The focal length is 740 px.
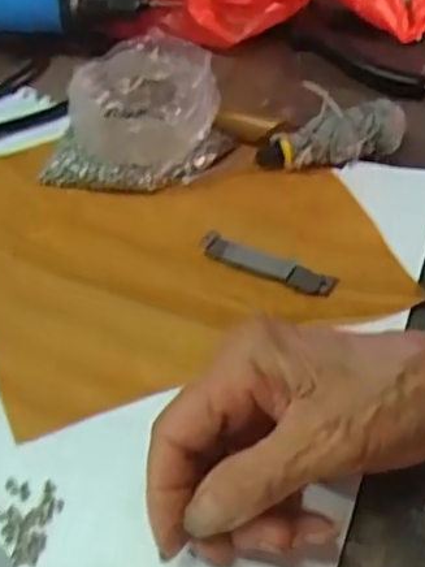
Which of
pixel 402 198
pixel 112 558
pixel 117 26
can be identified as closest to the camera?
pixel 112 558

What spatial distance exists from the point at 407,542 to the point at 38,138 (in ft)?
0.964

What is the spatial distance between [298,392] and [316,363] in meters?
0.011

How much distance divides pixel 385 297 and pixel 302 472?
0.448ft

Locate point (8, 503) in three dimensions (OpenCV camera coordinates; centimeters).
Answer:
(-7.9, 8.6, 28.6)

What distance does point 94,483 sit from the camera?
28.8 centimetres

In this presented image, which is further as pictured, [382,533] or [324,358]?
[382,533]

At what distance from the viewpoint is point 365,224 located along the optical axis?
1.222 ft

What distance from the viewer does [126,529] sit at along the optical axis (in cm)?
27.4

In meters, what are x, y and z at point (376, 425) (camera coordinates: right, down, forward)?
(0.051, 0.044, 0.226)

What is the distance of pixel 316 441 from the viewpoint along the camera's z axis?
0.224 m

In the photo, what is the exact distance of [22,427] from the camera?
1.011 feet

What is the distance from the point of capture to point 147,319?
0.337 meters

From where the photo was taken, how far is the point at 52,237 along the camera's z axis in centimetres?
37.7

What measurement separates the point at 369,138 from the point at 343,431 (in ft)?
0.718

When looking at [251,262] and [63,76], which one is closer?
[251,262]

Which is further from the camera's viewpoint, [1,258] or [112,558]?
[1,258]

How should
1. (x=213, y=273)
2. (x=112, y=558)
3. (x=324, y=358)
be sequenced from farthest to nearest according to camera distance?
(x=213, y=273), (x=112, y=558), (x=324, y=358)

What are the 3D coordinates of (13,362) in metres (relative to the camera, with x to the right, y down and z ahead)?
(-0.088, 0.035, 0.328)

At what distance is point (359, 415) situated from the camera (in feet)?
0.740

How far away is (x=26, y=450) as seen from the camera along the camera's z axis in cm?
30.1

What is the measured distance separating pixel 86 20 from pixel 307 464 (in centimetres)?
35.3

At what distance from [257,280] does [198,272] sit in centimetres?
3.0
